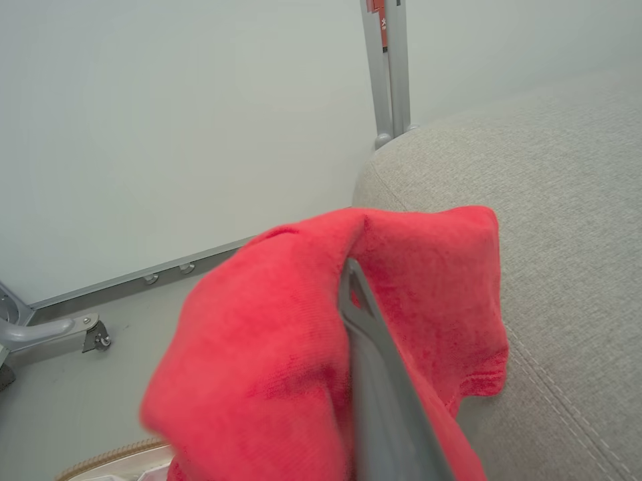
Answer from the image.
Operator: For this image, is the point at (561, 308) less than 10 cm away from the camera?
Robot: nope
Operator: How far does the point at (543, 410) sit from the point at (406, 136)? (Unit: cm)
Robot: 35.1 cm
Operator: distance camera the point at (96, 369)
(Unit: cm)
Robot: 69.3 cm
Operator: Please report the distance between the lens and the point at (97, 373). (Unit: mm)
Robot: 684 mm
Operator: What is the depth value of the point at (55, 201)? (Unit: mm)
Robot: 657 mm
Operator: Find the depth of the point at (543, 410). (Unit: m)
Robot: 0.187 m
